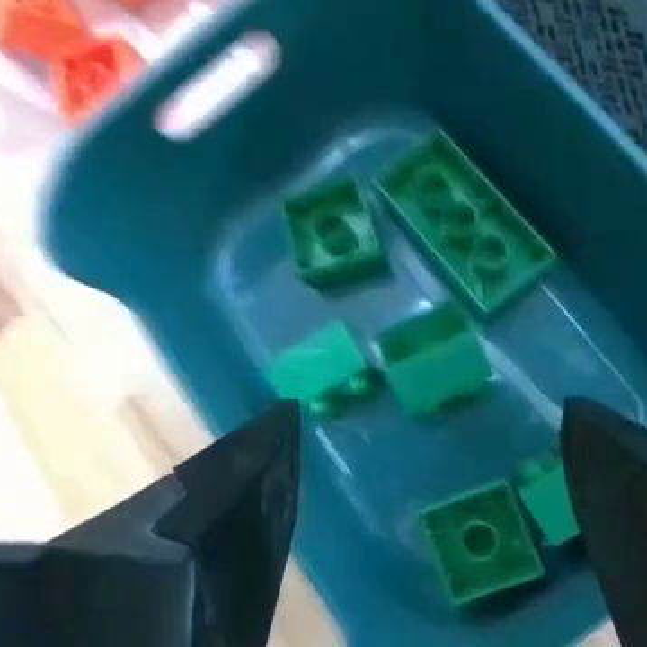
Suppose the picture is mirrored top-to-bottom. Is the small red plastic brick at [99, 63] then to the left or right of the green block at [487, 558]? Left.
To push the small red plastic brick at [99, 63] closer to the green block at [487, 558], which way in the camera image should the gripper shove it, right or left? Right.
